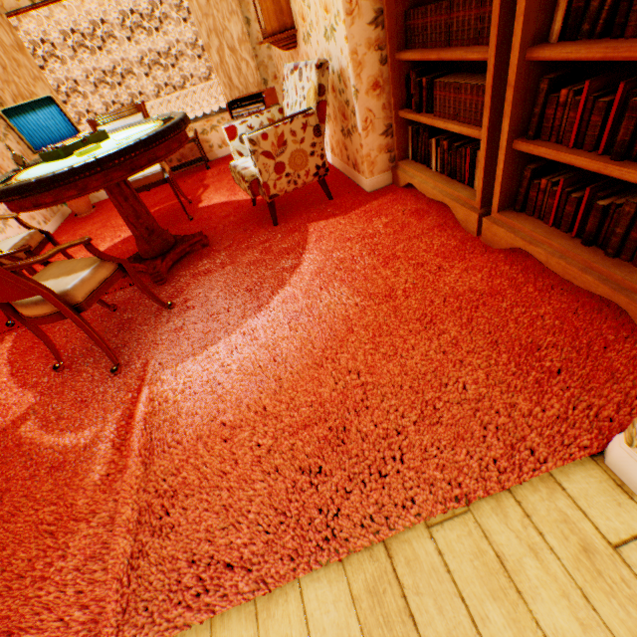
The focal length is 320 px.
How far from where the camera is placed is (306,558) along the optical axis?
47.1 inches

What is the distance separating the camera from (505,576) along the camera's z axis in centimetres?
105

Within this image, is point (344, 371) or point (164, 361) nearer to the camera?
point (344, 371)

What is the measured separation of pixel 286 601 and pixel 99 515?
1.01 m

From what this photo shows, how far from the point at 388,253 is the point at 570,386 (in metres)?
1.46

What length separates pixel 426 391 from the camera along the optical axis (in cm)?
157

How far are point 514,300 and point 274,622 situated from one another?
1880 mm

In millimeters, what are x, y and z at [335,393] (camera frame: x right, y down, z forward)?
(92, 395, 1676)

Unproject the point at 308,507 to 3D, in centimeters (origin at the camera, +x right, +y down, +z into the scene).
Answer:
(-4, 79, 133)

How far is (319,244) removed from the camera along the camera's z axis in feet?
9.37

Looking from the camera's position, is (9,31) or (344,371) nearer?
(344,371)

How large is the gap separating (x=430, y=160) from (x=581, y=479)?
2.52m

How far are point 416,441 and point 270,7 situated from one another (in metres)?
4.57

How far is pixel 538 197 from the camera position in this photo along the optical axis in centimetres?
186

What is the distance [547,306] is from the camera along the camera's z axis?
1743 mm

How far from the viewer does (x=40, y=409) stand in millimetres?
2166

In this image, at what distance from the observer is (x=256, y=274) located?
2744mm

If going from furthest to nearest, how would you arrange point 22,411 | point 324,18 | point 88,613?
point 324,18 > point 22,411 > point 88,613

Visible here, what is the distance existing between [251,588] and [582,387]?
1591mm

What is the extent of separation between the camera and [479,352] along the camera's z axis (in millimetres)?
1652

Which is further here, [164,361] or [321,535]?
[164,361]

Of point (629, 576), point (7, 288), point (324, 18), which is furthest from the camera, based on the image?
point (324, 18)

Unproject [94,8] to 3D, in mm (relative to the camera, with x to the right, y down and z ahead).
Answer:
(-3234, -4468, 4590)
